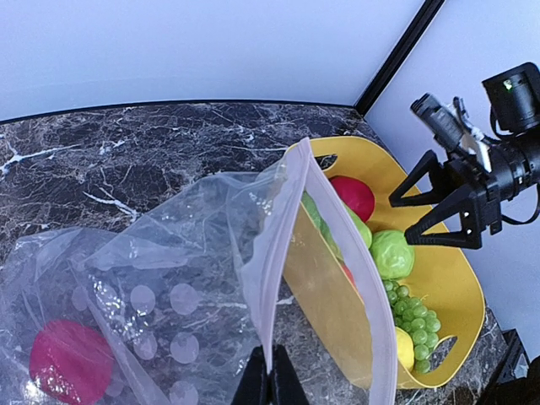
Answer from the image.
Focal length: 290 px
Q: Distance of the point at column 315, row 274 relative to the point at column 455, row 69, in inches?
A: Roughly 24 inches.
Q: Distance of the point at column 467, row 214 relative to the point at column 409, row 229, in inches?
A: Roughly 2 inches.
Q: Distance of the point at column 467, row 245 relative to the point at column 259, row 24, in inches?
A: Roughly 18 inches.
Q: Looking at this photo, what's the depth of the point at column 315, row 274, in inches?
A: Roughly 11 inches.
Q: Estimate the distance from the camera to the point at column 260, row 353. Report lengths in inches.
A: Roughly 3 inches.
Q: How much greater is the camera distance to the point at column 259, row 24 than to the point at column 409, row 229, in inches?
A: Roughly 8 inches.
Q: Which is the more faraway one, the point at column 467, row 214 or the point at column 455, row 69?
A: The point at column 455, row 69.
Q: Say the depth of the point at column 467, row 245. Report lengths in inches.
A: Roughly 9 inches.
